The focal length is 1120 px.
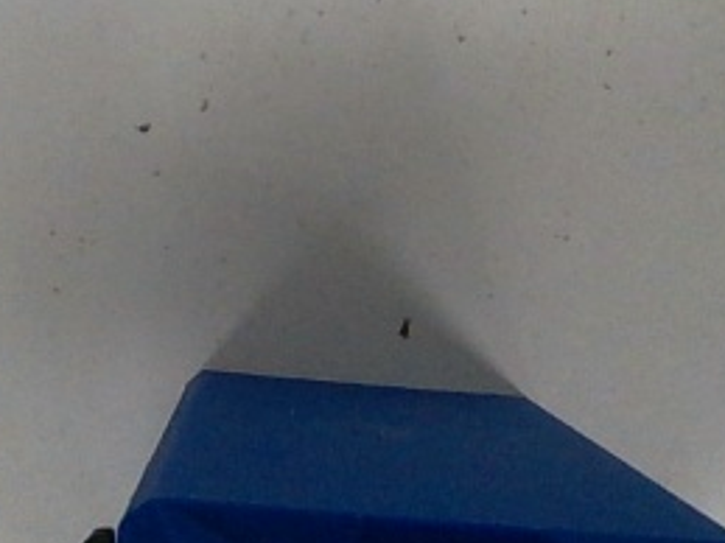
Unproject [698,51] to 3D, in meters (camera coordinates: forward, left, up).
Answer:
(0.139, -0.040, 0.027)

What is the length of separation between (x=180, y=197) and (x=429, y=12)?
0.037 metres

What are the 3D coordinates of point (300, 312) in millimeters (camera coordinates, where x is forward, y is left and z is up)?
(135, 8, -5)

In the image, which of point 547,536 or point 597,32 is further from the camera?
point 597,32

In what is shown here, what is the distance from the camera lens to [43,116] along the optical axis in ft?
0.430

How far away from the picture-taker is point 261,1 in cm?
13.3

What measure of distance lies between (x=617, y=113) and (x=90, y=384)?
7.2 centimetres

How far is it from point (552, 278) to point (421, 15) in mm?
35

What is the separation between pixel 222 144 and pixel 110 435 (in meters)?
0.038

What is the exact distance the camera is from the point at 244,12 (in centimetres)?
13.3

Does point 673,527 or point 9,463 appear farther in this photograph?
point 9,463

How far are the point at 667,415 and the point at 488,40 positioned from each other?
5.1 cm

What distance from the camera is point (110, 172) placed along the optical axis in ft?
0.434

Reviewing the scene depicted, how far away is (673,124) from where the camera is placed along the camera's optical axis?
139mm

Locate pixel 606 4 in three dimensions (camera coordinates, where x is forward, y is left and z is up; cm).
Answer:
(13.8, -2.9, 3.2)

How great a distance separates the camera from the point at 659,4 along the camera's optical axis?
0.138 meters

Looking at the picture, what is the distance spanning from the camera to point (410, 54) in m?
0.135

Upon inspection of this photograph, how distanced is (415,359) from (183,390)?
2.9 cm

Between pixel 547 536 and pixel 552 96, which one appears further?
pixel 552 96

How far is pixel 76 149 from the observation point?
0.432 ft

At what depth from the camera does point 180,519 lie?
74mm
